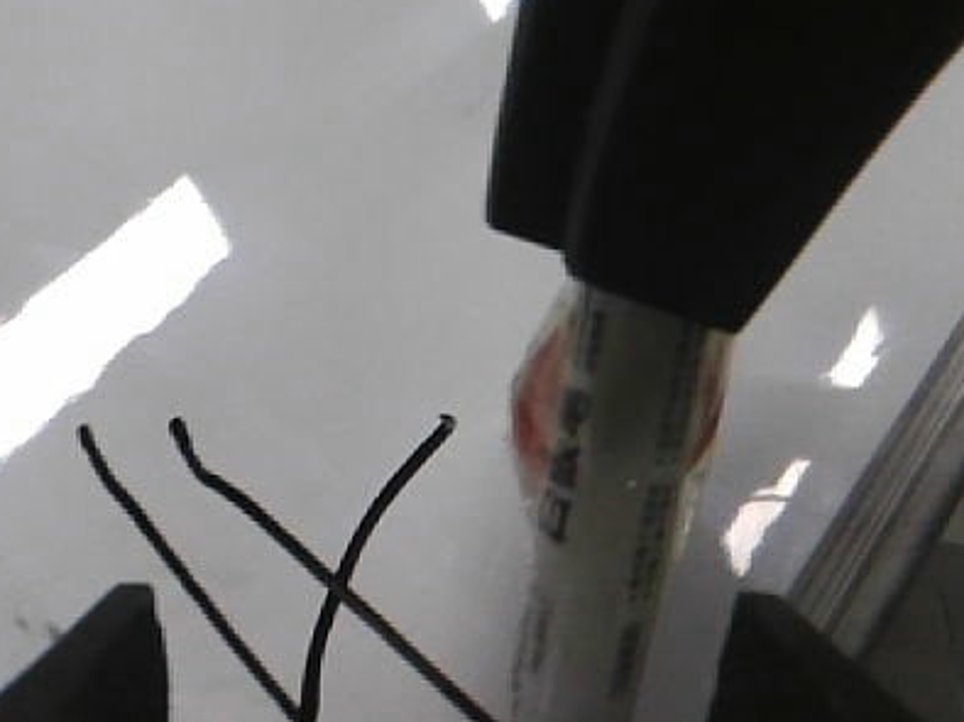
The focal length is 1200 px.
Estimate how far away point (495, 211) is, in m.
0.165
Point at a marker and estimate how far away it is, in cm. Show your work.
Position in the image: (644, 368)
Edge pixels: (529, 594), (654, 617)
Span in the image = sqrt((654 - 529)**2 + (617 - 594)**2) = 127 px
True span ~ 1.5 cm
Depth = focal length * true span / span in the image = 1200 * 1.5 / 127 = 14.2 cm
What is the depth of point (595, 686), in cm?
14.6
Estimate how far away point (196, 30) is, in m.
0.299
